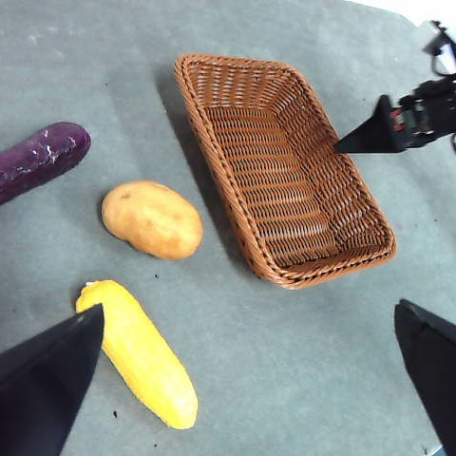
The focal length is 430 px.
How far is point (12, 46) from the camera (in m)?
0.463
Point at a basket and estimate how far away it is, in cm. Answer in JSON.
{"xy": [311, 225], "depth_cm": 53.2}
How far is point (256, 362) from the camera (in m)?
0.412
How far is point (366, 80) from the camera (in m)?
0.802
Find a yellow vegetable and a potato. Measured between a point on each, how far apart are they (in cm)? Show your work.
Yellow vegetable: at (152, 370), depth ≈ 32.4 cm
Potato: at (145, 214), depth ≈ 37.4 cm
Offset across the image ≈ 12.0 cm
Depth offset = 37.4 − 32.4 = 5.0 cm
Total distance = √(offset across the image² + depth offset²) = √(12.0² + 5.0²) = 13.0 cm
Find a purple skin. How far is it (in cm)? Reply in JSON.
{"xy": [59, 146], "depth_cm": 38.5}
